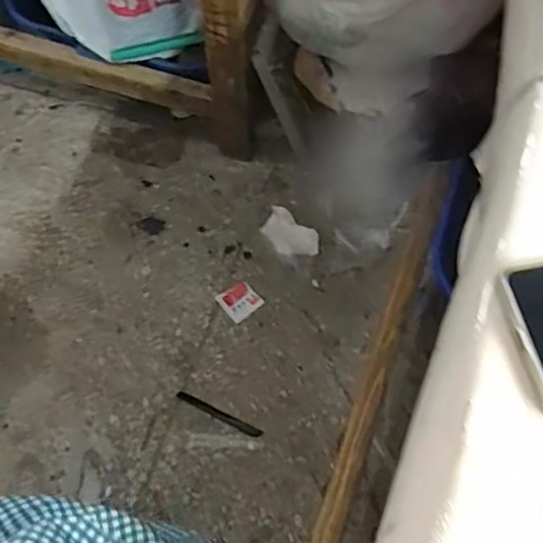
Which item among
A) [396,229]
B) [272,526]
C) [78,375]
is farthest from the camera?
[396,229]

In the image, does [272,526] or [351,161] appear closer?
[272,526]

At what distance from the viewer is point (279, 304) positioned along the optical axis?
1000mm

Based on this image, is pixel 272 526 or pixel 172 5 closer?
pixel 272 526

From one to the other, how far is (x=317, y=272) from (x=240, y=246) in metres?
0.155

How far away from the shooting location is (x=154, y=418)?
913mm

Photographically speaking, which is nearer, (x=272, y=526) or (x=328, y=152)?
(x=272, y=526)

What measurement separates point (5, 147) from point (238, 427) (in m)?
0.739

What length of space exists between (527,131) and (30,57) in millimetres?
990

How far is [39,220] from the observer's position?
1070 mm

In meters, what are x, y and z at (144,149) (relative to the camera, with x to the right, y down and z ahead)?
(-0.263, -0.253, 1.156)

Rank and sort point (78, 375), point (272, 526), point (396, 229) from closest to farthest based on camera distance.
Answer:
point (272, 526), point (78, 375), point (396, 229)

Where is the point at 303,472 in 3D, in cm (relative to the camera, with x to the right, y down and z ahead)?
(5.1, 31.7, 88.1)

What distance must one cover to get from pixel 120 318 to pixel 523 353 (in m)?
0.823

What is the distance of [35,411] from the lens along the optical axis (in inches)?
36.08

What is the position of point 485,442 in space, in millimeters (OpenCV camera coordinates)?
(95, 76, 248)

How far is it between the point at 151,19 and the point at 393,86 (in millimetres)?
452

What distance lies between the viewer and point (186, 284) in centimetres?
101.8

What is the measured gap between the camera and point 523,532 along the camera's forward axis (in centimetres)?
23.2

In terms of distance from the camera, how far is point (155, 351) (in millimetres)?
966

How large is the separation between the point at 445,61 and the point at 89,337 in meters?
0.756

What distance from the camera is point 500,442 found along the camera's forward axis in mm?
248

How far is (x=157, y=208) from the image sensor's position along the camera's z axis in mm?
1079
